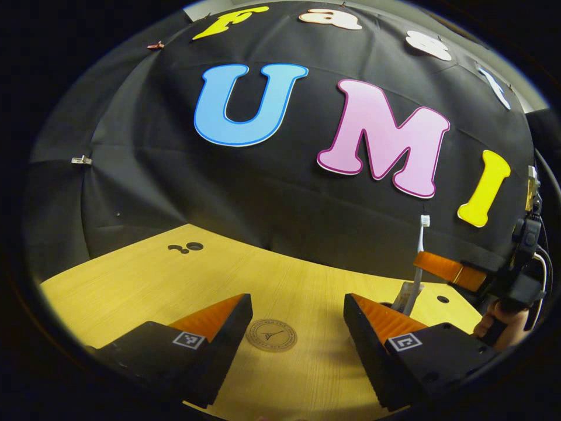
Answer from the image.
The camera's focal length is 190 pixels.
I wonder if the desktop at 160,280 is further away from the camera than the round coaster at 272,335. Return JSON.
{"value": true}

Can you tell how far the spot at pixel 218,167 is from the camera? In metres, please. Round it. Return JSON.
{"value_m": 0.53}

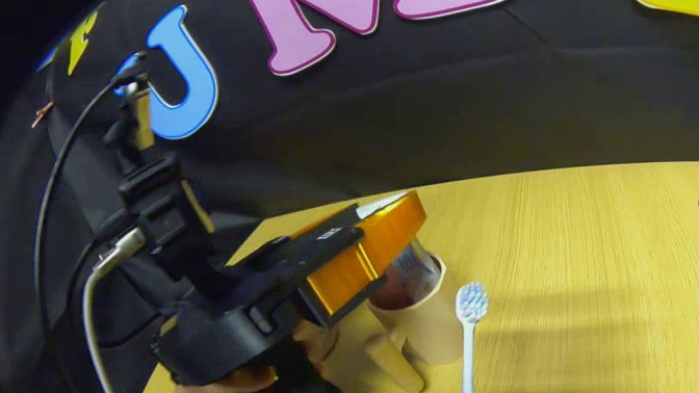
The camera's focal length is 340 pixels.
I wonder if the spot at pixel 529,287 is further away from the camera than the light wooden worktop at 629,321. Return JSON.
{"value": true}

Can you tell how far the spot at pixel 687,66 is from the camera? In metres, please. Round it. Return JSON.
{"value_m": 0.25}

